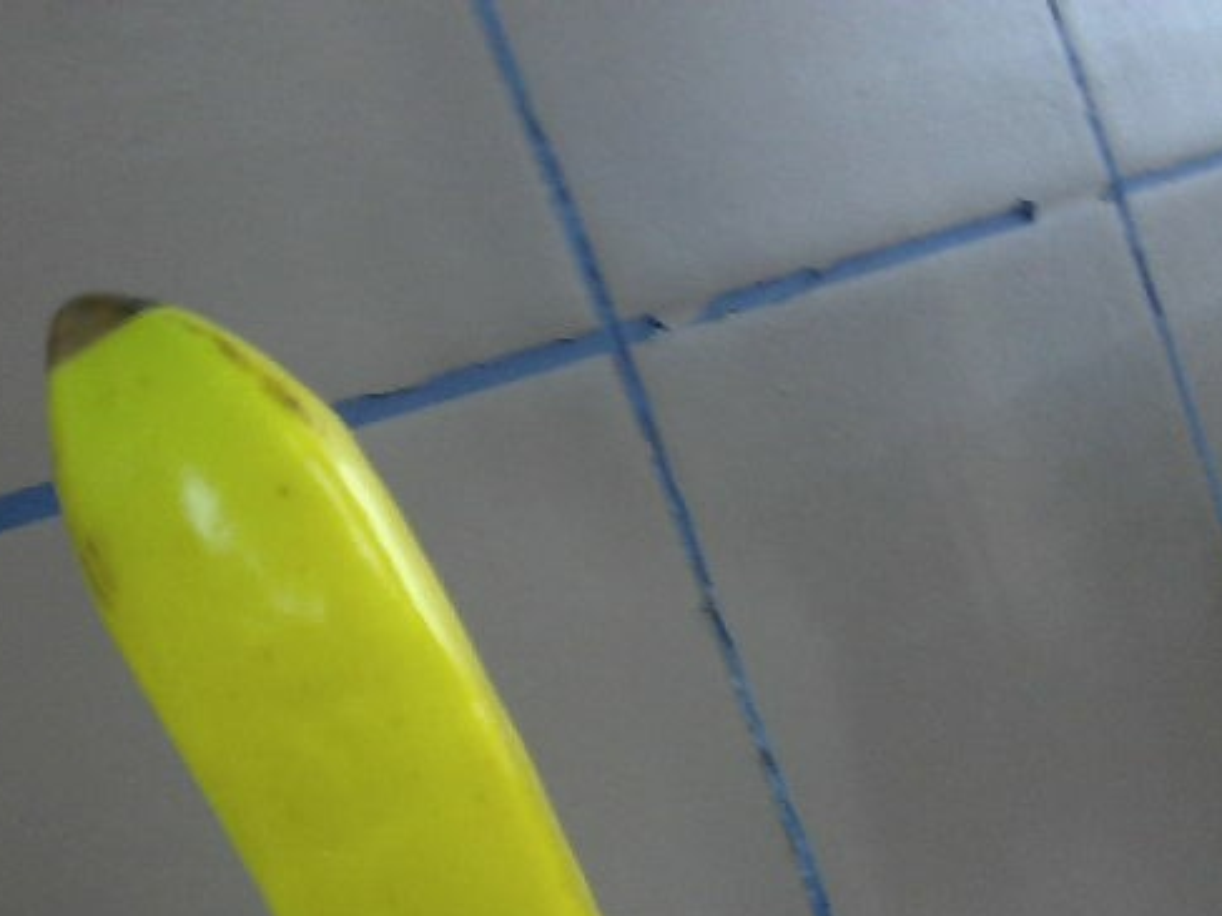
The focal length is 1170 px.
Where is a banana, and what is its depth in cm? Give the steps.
Location: (269, 596)
Edge pixels: (227, 830), (495, 693)
Span in pixels = sqrt((495 - 227)^2 + (830 - 693)^2) = 301 px
True span: about 3.6 cm
Distance from the camera = focal length * true span / span in pixels = 1170 * 3.6 / 301 = 14.0 cm
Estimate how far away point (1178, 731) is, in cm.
62.3
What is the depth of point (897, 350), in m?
0.540
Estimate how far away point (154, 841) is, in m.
0.341
